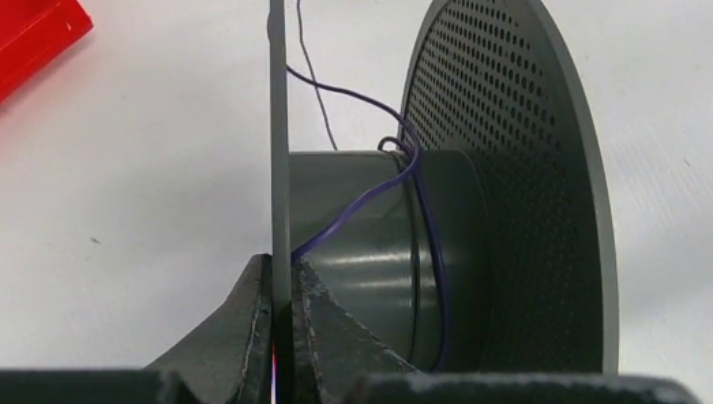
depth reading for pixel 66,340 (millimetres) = 373
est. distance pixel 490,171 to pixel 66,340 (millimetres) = 320
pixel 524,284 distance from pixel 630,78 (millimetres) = 389
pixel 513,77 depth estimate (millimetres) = 158
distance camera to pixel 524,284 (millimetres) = 152
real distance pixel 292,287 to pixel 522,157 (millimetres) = 71
